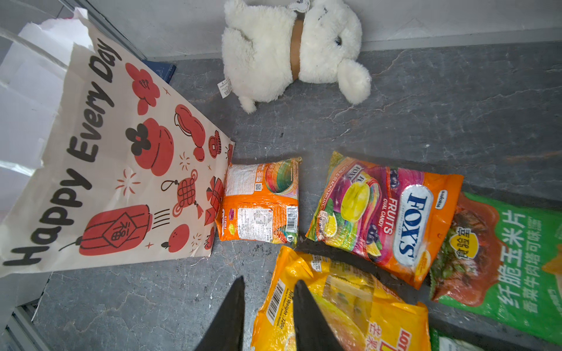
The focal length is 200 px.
distance from camera to pixel (300, 146)?
=> 13.8 inches.
farther from camera: pixel (203, 34) than pixel (339, 271)? Write 1 for yes and 0 for no.
=> 1
For pixel (208, 26) and pixel (277, 192), how much farther from the camera is the first?
=> 6.0 inches.
